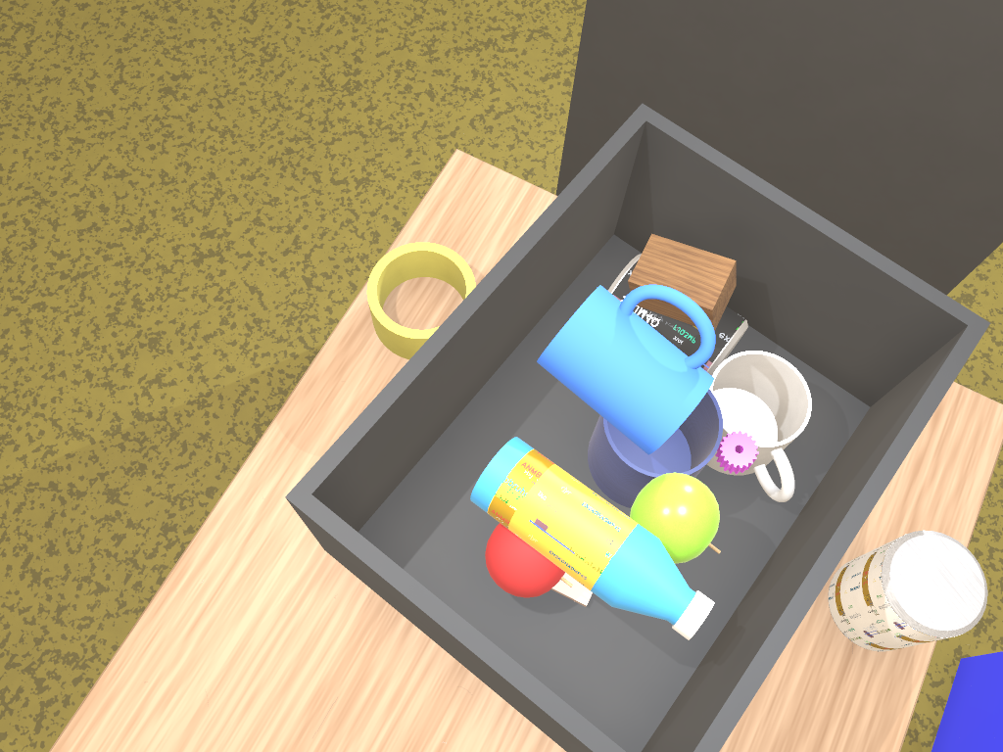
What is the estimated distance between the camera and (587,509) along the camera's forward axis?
23.31 inches

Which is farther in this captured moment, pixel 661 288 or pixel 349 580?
pixel 349 580

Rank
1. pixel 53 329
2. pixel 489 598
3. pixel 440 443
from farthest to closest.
pixel 53 329 → pixel 440 443 → pixel 489 598

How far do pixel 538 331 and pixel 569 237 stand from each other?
116 millimetres

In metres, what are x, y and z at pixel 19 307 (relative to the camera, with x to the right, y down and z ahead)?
(-0.859, -0.121, 1.606)

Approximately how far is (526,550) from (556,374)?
131mm

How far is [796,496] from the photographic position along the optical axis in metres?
0.757

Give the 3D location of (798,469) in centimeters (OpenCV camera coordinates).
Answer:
(25.2, 7.9, 76.6)

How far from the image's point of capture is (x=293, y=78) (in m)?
1.817

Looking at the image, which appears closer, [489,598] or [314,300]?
[489,598]

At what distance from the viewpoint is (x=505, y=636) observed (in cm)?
70.6

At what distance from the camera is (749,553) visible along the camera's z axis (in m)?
0.737

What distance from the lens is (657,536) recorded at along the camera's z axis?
61.4cm

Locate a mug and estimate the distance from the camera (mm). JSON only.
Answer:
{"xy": [632, 364], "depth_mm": 615}

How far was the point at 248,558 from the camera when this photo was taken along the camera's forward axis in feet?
2.379

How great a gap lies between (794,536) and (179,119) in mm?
1509

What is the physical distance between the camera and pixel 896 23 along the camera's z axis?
929 mm

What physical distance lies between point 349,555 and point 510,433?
216mm
